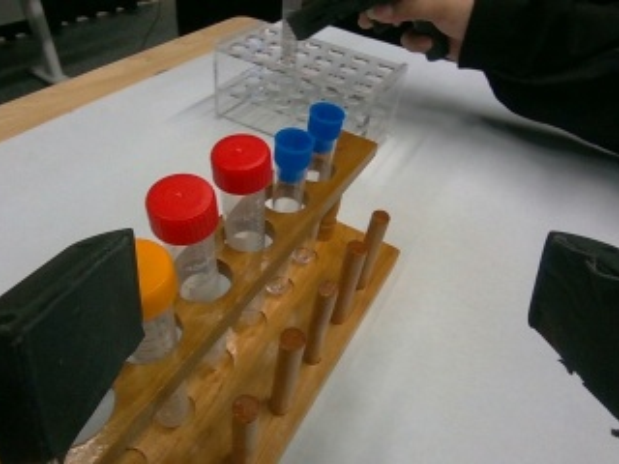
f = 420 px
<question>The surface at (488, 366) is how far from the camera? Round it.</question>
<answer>10 inches</answer>
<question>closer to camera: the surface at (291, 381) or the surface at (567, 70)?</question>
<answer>the surface at (291, 381)</answer>
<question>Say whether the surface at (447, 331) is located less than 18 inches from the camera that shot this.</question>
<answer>yep</answer>
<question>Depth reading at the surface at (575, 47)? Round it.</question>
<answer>14 inches</answer>
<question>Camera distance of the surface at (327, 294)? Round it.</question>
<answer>7 inches</answer>
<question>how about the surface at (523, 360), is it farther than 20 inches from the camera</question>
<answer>nope</answer>
